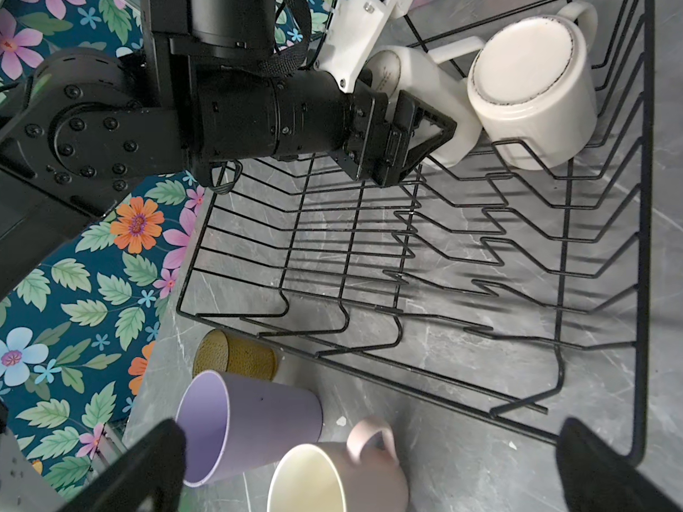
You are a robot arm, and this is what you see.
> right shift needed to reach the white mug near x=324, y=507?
no
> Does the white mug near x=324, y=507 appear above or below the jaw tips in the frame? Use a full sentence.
The white mug near x=324, y=507 appears below the jaw tips in the frame.
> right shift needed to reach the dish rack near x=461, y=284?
yes
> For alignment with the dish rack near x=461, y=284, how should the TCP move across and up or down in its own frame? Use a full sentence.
The sideways and vertical offset from the gripper's axis to the dish rack near x=461, y=284 is 9.7cm to the right and 11.9cm down.
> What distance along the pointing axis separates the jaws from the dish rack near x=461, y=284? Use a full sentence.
The dish rack near x=461, y=284 lies ahead of the gripper tips, along the gripper axis, by 23.7cm.
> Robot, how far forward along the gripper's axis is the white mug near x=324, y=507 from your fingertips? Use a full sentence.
The gripper's remaining advance to be level with the white mug near x=324, y=507 is 12.5cm.
